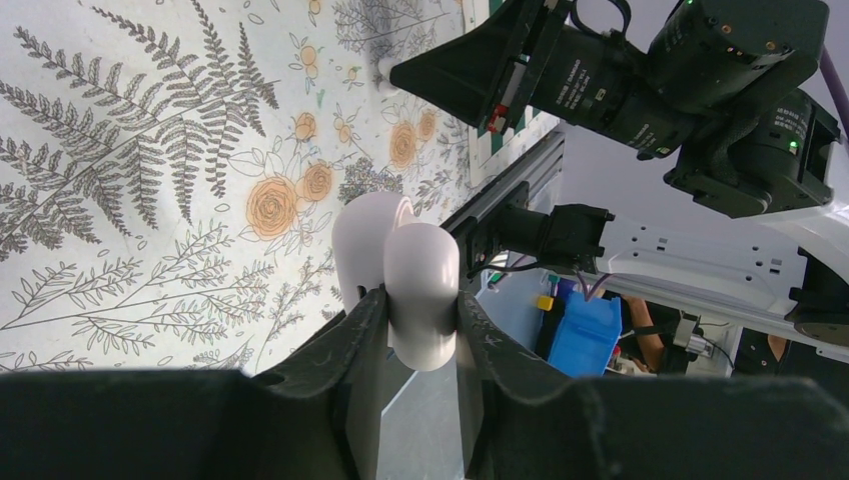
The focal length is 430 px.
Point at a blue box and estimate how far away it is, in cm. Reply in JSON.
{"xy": [588, 334], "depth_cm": 93.5}
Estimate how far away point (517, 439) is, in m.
0.052
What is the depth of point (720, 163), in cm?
27.0
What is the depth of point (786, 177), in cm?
26.1
